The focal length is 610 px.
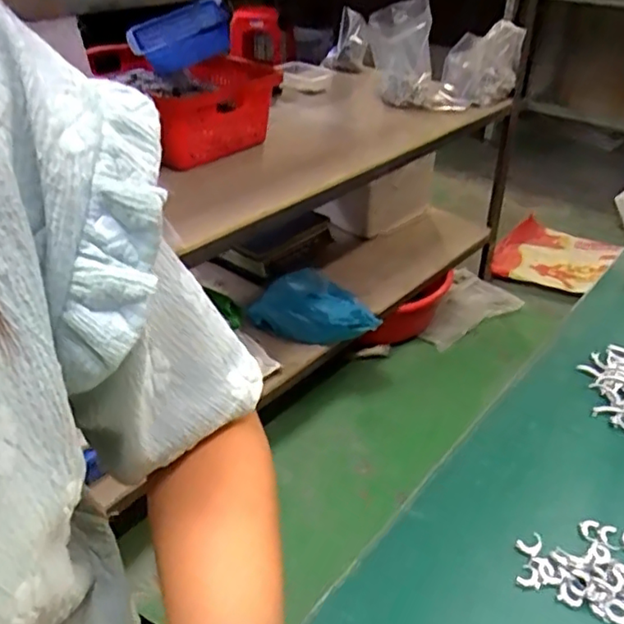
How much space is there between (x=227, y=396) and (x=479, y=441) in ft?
0.640

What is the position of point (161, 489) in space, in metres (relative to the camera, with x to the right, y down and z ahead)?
(-0.080, 0.095, 0.323)

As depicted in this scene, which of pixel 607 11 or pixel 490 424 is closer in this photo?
pixel 490 424

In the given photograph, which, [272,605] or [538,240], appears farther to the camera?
[538,240]

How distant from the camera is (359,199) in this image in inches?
66.74

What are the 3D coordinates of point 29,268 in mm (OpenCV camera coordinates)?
(-99, -15, 214)

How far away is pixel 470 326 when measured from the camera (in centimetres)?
170.0

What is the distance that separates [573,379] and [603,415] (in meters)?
0.043

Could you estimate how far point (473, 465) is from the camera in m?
0.408

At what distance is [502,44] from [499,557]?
4.870 feet

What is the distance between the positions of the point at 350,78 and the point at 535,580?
5.508 ft

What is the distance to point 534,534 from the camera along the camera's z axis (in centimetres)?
36.7

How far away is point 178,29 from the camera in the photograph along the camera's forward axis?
1411mm

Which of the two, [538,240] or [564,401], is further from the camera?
[538,240]

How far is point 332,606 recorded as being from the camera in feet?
1.087

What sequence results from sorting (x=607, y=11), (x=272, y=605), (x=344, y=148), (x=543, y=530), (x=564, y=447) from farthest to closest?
(x=607, y=11), (x=344, y=148), (x=564, y=447), (x=543, y=530), (x=272, y=605)

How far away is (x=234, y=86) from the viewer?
4.343 ft

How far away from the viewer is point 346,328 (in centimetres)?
129.2

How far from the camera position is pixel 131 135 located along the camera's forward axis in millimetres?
245

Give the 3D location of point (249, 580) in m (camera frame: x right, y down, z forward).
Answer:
(-0.029, 0.126, 0.285)

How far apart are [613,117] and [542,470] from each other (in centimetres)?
249.9

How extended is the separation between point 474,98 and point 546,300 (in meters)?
0.647

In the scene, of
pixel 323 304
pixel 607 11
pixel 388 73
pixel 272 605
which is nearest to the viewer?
pixel 272 605
